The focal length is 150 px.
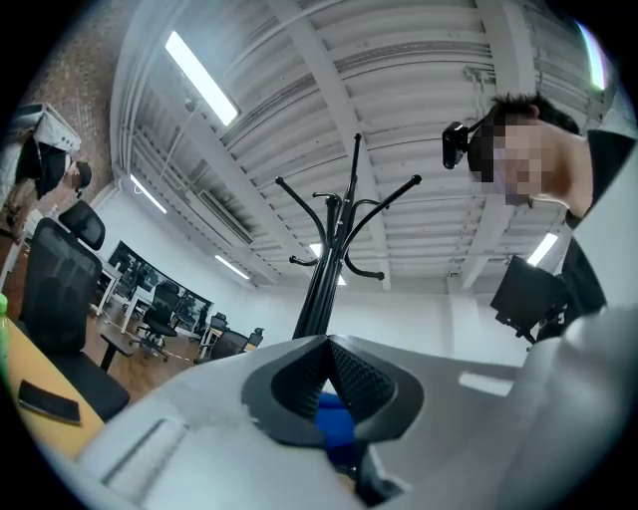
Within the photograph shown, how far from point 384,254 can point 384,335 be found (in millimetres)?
1688

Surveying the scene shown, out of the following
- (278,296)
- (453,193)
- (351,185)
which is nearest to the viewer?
(351,185)

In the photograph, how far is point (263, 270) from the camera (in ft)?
14.160

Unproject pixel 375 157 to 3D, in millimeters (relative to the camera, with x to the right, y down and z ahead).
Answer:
(545, -1156, 1446)

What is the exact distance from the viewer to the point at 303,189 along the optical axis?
79.58 inches

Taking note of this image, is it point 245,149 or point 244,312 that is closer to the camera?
point 245,149

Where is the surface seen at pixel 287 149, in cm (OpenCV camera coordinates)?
(-47.8, -136.2, 156.3)

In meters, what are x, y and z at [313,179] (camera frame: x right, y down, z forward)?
(-0.175, -1.083, 1.855)

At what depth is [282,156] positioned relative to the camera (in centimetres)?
164.6

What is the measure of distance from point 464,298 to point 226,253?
6431 mm

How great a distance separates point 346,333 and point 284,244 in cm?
228.7

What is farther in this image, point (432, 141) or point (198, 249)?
point (198, 249)

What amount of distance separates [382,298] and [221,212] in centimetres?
375.1

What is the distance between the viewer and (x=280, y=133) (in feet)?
4.599

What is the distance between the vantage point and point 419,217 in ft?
6.303

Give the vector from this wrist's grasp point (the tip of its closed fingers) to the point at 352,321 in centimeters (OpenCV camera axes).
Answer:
(56.4, 129.9, 307.5)

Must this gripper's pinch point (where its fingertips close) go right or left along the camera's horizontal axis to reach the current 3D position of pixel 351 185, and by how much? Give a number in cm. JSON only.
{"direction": "right", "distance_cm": 6.5}

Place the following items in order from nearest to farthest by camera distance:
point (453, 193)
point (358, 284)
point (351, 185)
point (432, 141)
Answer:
point (351, 185) < point (432, 141) < point (453, 193) < point (358, 284)

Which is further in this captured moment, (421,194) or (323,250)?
(421,194)

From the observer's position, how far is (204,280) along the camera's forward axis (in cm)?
395.7

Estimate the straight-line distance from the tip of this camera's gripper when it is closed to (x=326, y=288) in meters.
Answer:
0.153

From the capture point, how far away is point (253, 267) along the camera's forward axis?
4110 mm

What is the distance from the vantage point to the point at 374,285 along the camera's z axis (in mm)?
3427

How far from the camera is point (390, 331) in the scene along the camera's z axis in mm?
2770

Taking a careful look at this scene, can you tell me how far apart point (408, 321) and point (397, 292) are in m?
0.672

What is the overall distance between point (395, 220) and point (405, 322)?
2.056 meters

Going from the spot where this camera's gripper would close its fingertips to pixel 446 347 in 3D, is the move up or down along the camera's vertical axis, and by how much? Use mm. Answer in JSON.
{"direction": "down", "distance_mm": 1604}
